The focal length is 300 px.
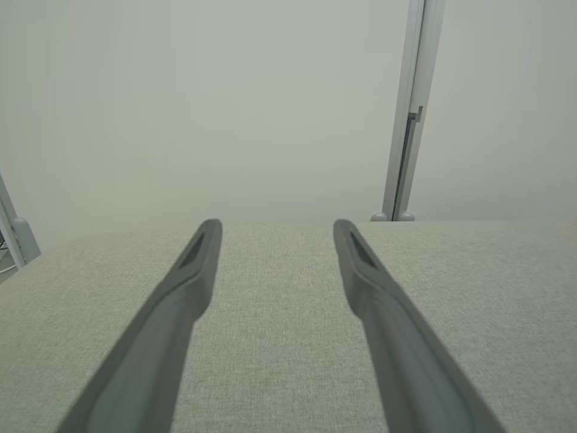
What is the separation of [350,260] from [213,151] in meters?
0.673

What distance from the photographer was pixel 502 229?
43.9 centimetres

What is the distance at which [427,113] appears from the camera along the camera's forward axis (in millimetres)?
665

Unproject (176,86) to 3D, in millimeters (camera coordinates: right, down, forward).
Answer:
(-248, -287, 639)

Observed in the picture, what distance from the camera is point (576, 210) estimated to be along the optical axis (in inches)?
30.51

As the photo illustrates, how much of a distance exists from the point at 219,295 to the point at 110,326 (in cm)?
10.4

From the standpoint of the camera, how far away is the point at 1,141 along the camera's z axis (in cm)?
69.4

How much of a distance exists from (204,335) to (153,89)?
0.586 m

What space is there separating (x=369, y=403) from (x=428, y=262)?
0.635 feet

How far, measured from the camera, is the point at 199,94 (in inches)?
25.43

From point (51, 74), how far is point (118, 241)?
1.573ft

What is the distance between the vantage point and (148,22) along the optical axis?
1.912 feet

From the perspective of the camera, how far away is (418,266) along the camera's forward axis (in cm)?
34.3

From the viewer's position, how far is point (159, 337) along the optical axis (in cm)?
6.4

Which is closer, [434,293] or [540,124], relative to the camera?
[434,293]

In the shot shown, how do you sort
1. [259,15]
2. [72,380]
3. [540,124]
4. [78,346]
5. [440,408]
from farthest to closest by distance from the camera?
1. [540,124]
2. [259,15]
3. [78,346]
4. [72,380]
5. [440,408]

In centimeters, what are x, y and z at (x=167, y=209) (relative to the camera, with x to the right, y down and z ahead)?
(-31.9, -1.9, 77.6)

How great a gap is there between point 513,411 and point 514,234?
11.91 inches

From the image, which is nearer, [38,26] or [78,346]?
[78,346]

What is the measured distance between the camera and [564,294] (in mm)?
295

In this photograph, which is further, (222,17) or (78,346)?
(222,17)

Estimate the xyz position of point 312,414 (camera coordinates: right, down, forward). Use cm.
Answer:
(1.6, 13.5, 20.4)

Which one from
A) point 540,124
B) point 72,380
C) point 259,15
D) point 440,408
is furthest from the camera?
point 540,124
